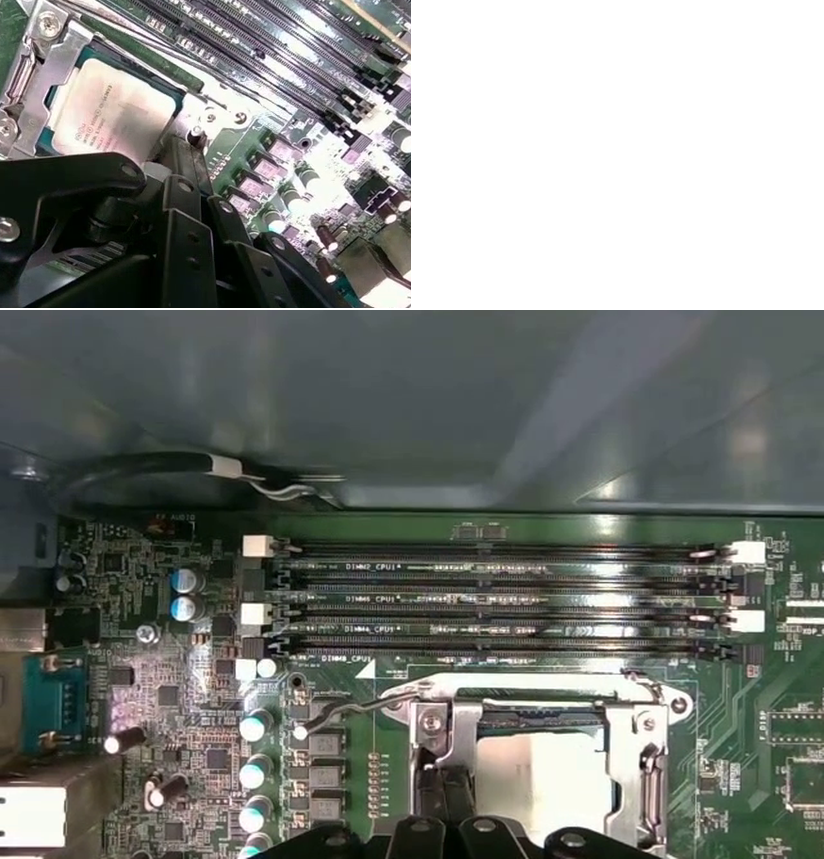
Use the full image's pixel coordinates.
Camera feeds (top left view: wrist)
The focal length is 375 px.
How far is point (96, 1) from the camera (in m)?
0.133
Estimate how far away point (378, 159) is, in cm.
16.7
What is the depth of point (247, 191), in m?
0.168
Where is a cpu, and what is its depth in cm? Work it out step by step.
Location: (114, 112)
Opposite edges: (58, 95), (155, 143)
Size in the image = sqrt((155 - 58)**2 + (143 - 95)**2) = 108 px
True size ~ 4.3 cm
Distance = focal length * true size / size in the image = 375 * 4.3 / 108 = 14.9 cm
